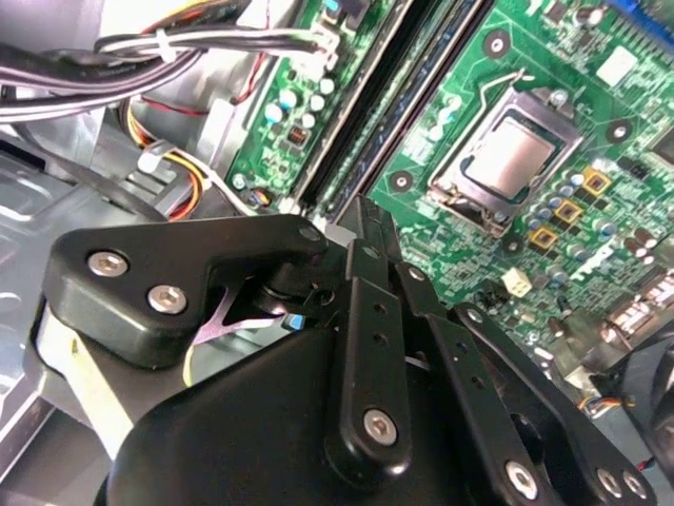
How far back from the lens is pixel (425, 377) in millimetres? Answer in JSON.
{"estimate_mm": 92}
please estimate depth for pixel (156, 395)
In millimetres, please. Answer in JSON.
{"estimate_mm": 70}
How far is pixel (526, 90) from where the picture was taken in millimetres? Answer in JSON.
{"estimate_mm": 189}
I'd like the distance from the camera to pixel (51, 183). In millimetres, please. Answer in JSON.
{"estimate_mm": 227}
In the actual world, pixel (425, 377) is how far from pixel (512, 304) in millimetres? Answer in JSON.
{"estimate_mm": 185}
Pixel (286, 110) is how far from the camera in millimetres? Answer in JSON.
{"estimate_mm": 201}
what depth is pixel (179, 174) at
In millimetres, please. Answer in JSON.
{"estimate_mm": 201}
